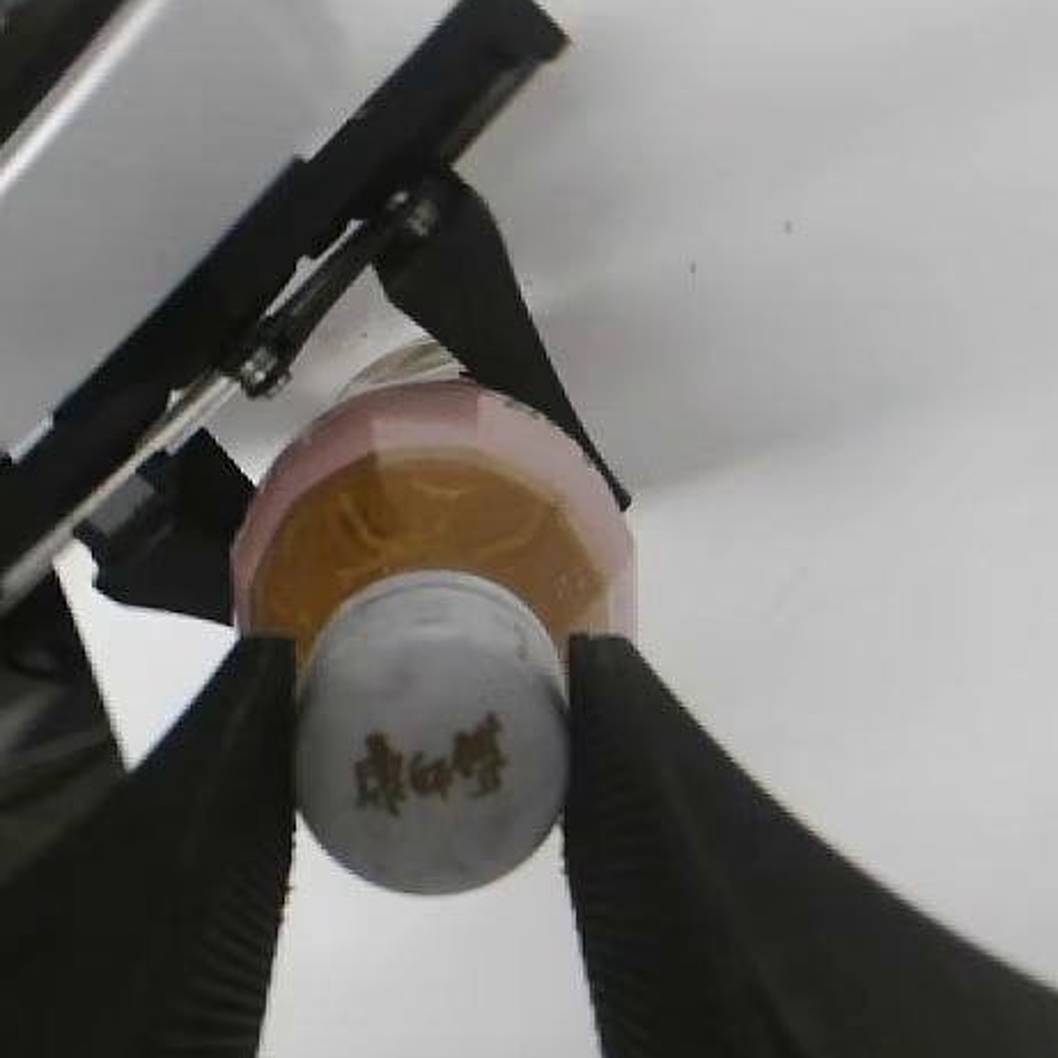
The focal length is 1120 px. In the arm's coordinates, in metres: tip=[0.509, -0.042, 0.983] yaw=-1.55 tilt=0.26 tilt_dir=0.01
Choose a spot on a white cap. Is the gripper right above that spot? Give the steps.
White cap: at (430, 760)
Going straight down, the gripper lands at: (435, 724)
Offset right in the picture ≈ 0.000 m
Offset up in the picture ≈ 0.001 m
Picture right, in the arm's axes = (cos(yaw), sin(yaw)) = (cos(-1.55), sin(-1.55)) = (0.021, -1.000)
Picture up, in the arm's axes = (-sin(yaw), cos(yaw)) = (1.000, 0.021)
Move = offset right * picture right + offset up * picture up = 0.000 * (0.021, -1.000) + 0.001 * (1.000, 0.021) = (0.001, 0.000) m
Goal = tip + move = (0.509, -0.042) + (0.001, 0.000) = (0.510, -0.042) m
Length of the move = sqrt(0.001^2 + 0.000^2) = 0.001 m
Lined up (within 0.02 m)? 0.001 < 0.02, so yes
